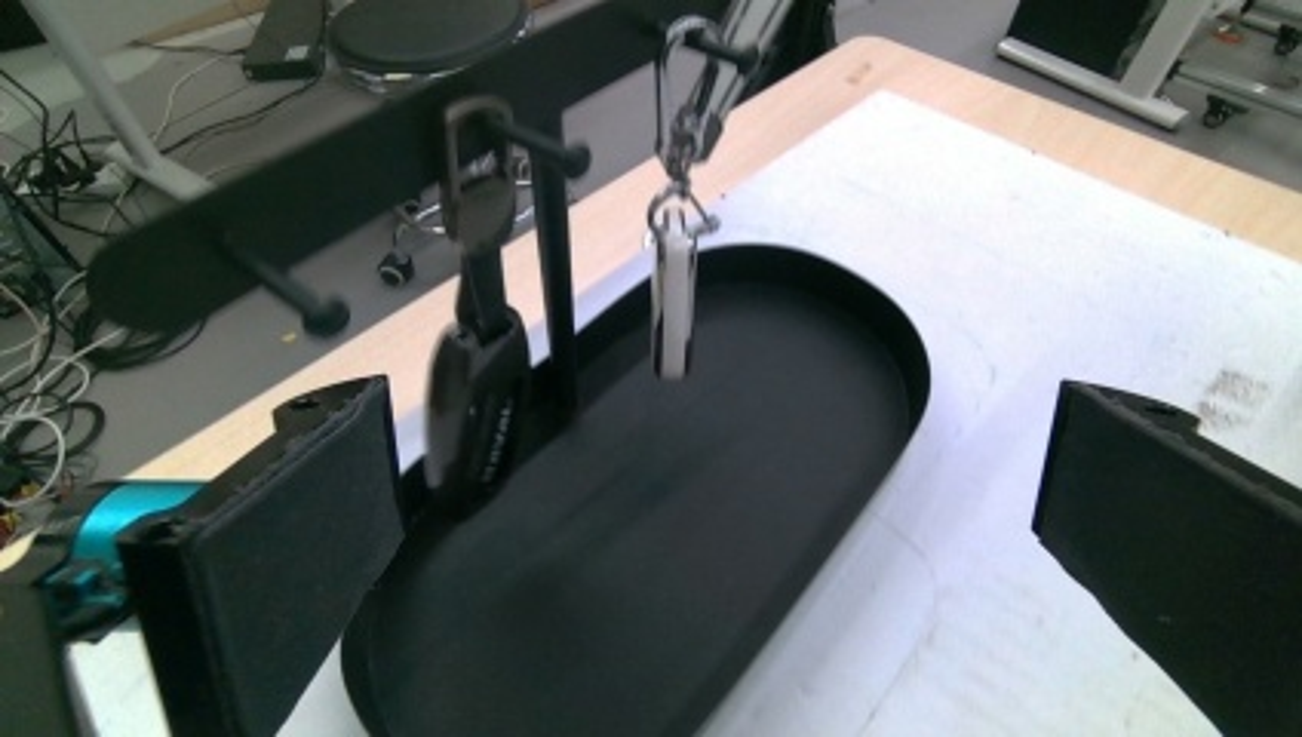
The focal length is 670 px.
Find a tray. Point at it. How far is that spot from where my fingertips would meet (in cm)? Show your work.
Where the fingertips would meet: pixel (708, 412), depth ≈ 11.4 cm
Tray: pixel (738, 508), depth ≈ 30.0 cm
Forward = object depth - fingertip depth = 30.0 - 11.4 = 18.6 cm
Right of the fingertips ≈ 2.9 cm
Down from the fingertips ≈ 5.5 cm
Total distance = √(forward² + right² + down²) = √(18.6² + 2.9² + 5.5²) = 19.6 cm
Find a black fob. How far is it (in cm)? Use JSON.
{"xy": [474, 406], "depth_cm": 22.3}
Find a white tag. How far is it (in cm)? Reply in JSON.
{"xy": [670, 302], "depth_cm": 25.4}
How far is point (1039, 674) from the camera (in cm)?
25.6
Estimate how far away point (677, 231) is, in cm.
23.8
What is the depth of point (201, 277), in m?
0.14
